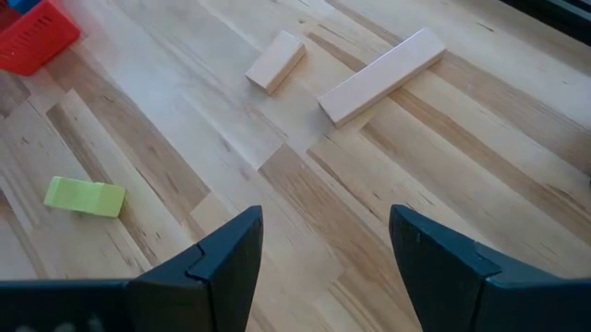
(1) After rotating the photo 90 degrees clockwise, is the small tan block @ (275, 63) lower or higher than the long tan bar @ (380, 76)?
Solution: Higher.
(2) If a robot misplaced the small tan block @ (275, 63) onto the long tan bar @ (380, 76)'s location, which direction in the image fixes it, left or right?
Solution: Left.
